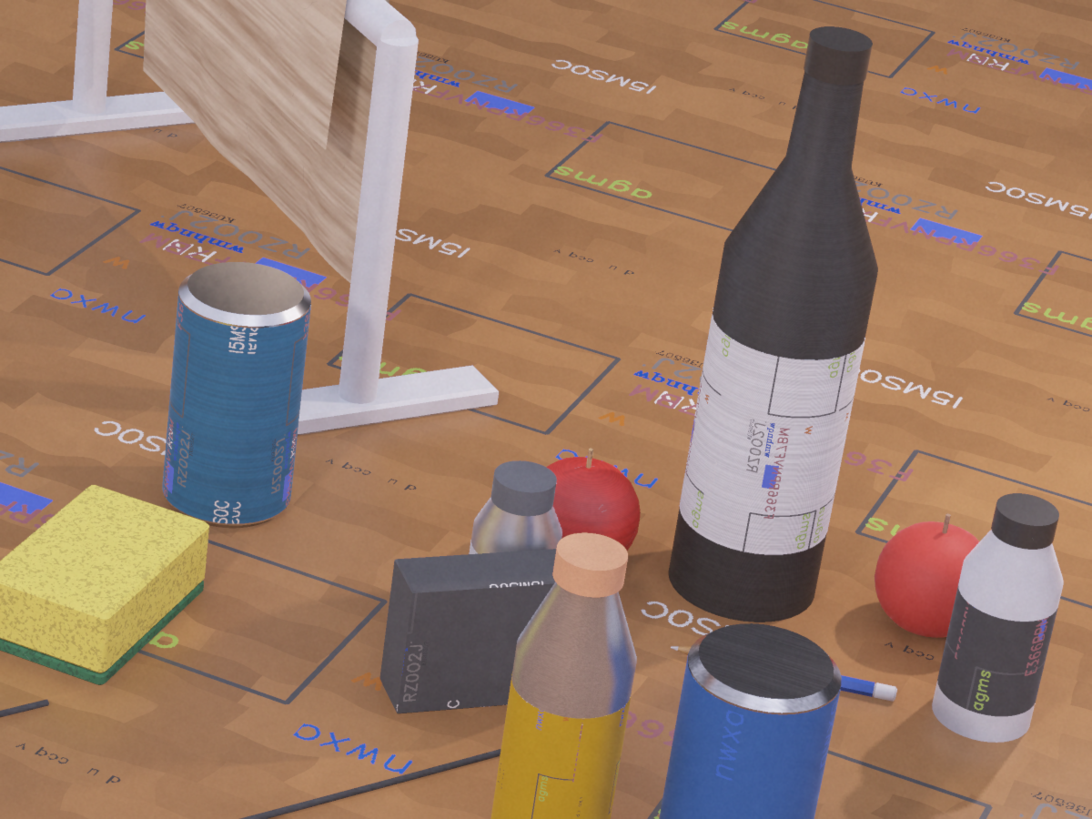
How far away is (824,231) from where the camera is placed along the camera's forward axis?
1.56 m

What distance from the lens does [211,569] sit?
5.332ft

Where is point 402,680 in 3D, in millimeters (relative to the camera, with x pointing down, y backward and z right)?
(126, -1524, -67)

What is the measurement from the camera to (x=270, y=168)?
1882 mm

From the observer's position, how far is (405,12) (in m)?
2.31

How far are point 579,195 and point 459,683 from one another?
1.973 feet

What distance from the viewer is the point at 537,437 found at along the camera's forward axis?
5.863 feet

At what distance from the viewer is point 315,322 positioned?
1.87 m

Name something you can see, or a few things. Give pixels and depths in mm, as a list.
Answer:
- bottle [782, 362]: 1577 mm

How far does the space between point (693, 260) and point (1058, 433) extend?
0.27m

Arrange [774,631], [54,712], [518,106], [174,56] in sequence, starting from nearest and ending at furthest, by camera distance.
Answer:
1. [774,631]
2. [54,712]
3. [174,56]
4. [518,106]

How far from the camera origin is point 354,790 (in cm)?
147.1

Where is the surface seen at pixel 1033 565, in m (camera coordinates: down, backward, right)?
(0.073, -1.540, 0.229)

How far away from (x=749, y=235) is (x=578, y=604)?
28.0 centimetres

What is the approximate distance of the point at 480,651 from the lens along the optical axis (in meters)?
1.53

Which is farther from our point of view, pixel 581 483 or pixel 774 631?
pixel 581 483

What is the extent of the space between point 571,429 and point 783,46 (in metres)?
0.62

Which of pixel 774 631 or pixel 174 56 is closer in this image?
pixel 774 631
